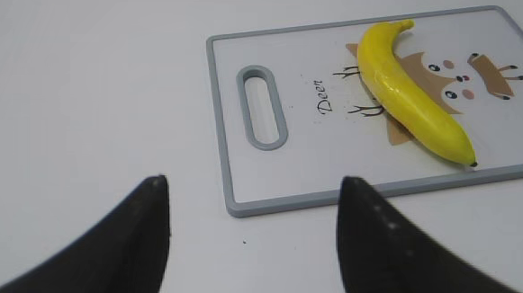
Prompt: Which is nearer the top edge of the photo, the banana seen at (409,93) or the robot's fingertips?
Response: the banana seen at (409,93)

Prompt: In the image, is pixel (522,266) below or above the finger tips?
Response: below

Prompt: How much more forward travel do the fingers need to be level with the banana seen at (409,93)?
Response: 0.288 meters

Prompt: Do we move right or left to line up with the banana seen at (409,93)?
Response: right

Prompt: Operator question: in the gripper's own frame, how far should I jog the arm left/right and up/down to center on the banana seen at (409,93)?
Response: right by 0.149 meters / down by 0.074 meters

